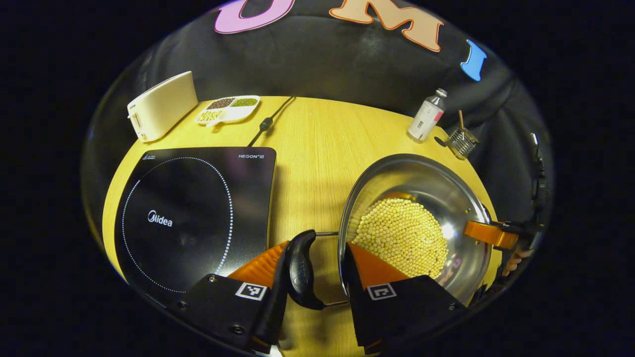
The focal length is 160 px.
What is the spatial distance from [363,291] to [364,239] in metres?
0.122

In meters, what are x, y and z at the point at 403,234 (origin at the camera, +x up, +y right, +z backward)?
(-0.088, 0.123, -0.192)

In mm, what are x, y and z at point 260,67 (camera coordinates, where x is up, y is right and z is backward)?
(374, -167, -321)

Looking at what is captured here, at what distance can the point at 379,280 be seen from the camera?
0.074 m

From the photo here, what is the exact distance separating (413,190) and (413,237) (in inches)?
3.23

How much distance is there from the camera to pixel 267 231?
14.0cm

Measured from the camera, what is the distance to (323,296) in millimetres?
136

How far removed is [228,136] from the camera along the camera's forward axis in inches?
10.61

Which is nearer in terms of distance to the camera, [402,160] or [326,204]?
[402,160]

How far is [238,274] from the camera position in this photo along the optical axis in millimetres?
79

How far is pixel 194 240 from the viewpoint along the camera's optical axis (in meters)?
0.111

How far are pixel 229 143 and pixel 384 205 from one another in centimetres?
29.3

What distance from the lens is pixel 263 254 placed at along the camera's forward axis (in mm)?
114

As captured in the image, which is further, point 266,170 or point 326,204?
point 326,204

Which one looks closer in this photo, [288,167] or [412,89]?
[288,167]

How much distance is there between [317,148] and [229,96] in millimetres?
362

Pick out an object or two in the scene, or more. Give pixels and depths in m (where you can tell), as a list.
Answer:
- divided dish (227, 108): 0.313 m
- round wooden table (317, 144): 0.287 m
- toaster (161, 105)
- induction cooktop (193, 213): 0.127 m
- steel pot (416, 223): 0.205 m

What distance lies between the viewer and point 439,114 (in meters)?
0.272
